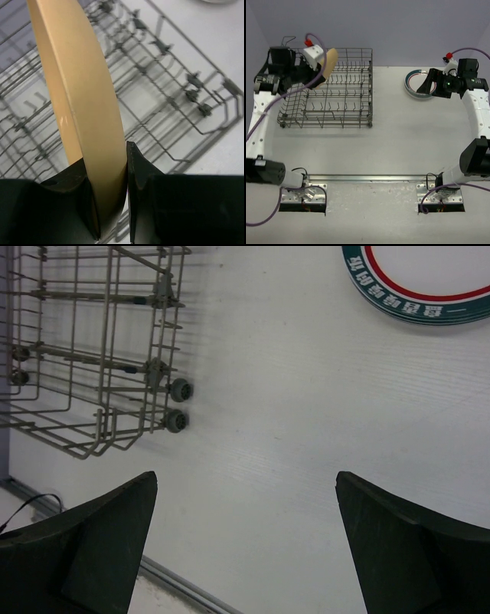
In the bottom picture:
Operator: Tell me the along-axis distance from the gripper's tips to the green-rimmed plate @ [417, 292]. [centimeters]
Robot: 22.0 centimeters
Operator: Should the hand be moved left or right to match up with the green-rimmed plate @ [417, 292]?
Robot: right
